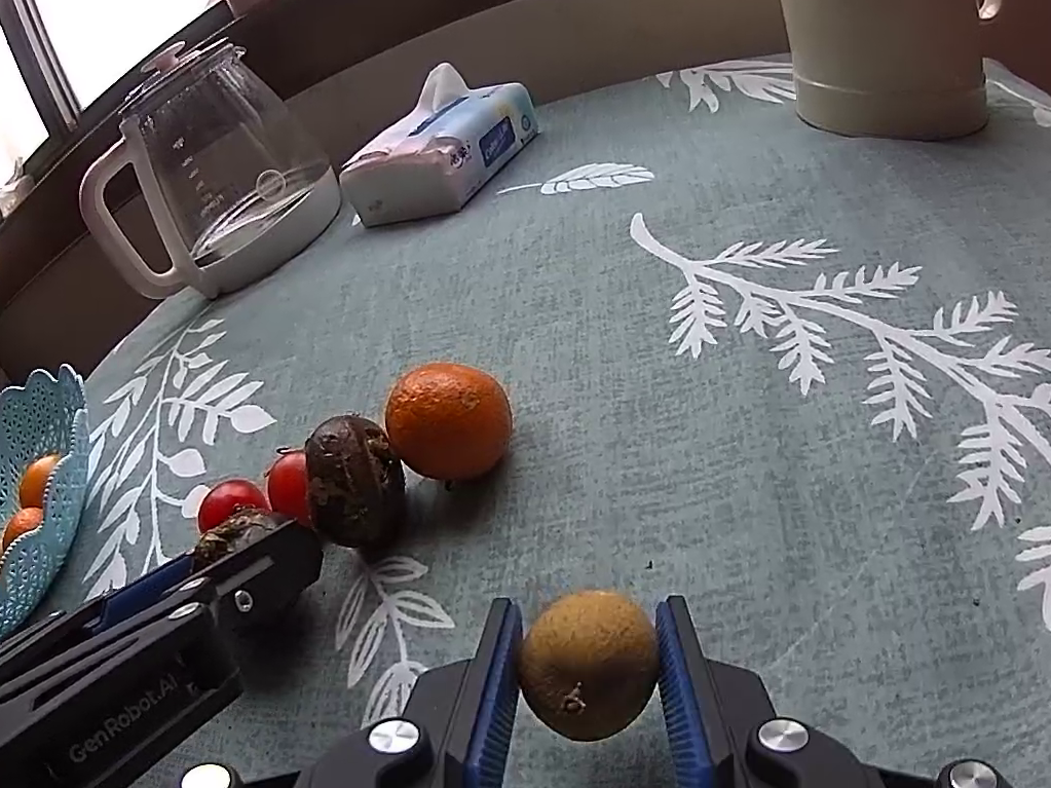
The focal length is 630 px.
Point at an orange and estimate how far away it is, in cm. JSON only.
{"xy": [448, 419], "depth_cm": 18.3}
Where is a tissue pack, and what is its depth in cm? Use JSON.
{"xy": [437, 154], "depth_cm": 35.1}
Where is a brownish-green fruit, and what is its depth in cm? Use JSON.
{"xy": [591, 650], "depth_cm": 10.7}
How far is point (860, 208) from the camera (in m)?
0.243
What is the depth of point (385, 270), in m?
0.325
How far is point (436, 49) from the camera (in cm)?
51.8
